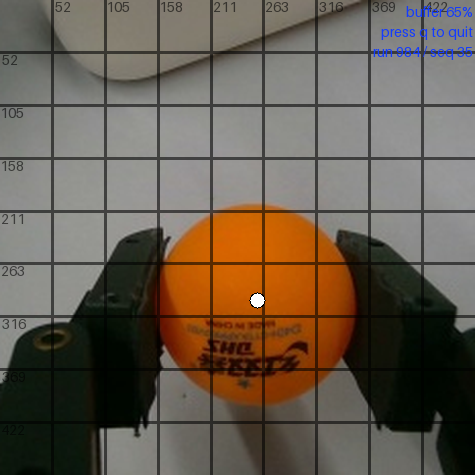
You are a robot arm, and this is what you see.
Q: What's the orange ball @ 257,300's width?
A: ~1.2 inches
